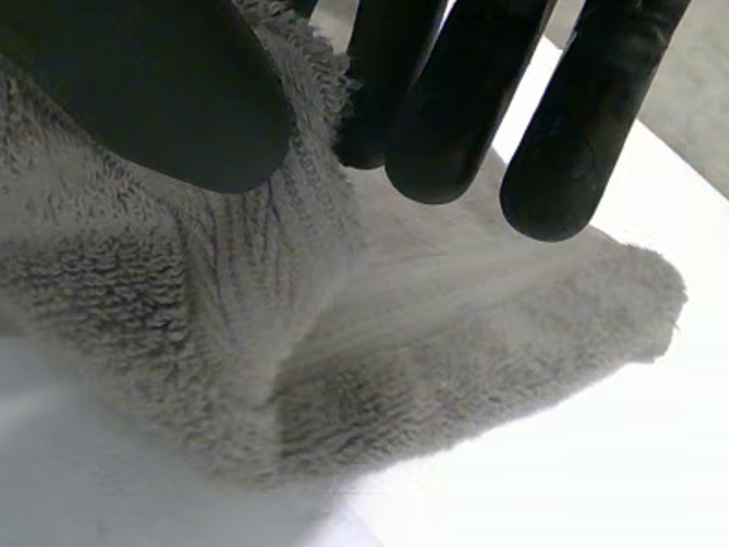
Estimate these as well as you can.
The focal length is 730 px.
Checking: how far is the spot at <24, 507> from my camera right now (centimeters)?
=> around 14.9 centimeters
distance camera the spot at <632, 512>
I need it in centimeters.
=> around 25.9 centimeters
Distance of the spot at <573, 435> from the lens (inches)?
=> around 10.5 inches
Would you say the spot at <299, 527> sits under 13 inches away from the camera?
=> yes
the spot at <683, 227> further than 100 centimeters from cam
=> no
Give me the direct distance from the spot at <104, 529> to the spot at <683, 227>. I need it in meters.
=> around 0.457 meters
